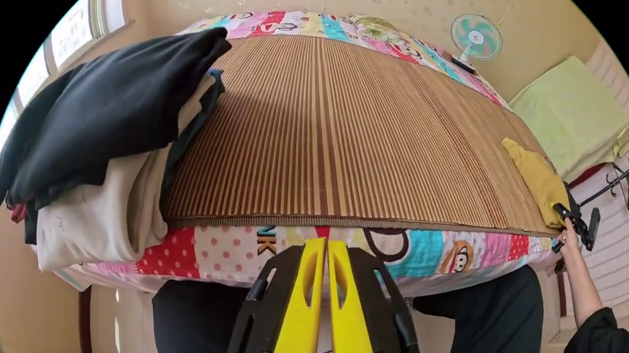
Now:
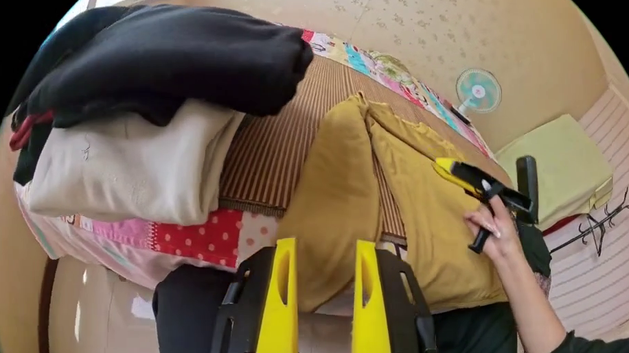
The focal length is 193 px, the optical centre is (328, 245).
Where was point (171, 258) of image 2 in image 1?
[154, 276]
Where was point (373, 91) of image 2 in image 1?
[352, 59]
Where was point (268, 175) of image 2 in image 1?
[215, 184]
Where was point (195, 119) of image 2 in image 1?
[115, 175]
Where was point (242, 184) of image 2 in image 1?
[192, 200]
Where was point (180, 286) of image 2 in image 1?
[164, 300]
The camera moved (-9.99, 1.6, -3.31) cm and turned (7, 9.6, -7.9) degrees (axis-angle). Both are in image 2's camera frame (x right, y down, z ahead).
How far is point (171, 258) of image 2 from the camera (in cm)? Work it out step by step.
Match in image 1: (154, 276)
Lens distortion: too large to triangulate
Depth by eye ≈ 19.8 cm
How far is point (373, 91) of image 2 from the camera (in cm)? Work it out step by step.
Match in image 1: (352, 59)
Lens distortion: too large to triangulate
Depth by eye ≈ 60.0 cm
